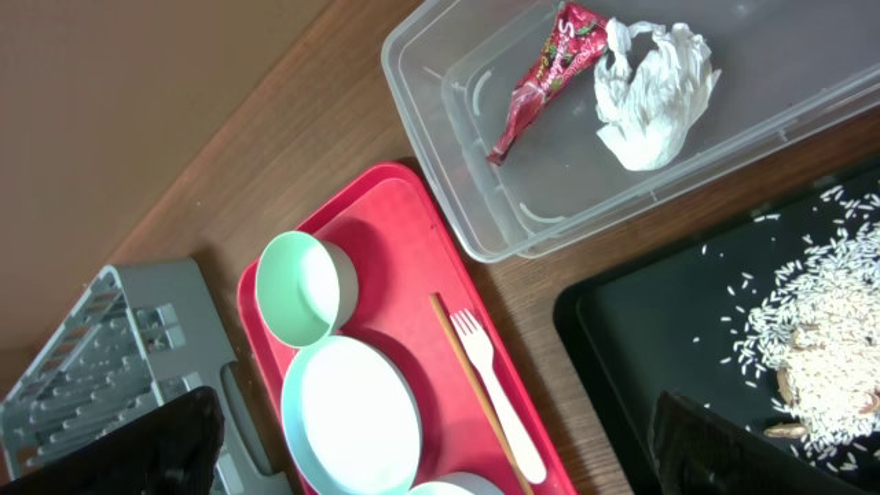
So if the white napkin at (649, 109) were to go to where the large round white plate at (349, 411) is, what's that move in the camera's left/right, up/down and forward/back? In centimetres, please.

23.6 to the left, then 27.0 down, then 18.0 forward

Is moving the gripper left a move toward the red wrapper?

no

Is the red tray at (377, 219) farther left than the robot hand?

yes

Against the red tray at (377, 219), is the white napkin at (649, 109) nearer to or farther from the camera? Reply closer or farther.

closer

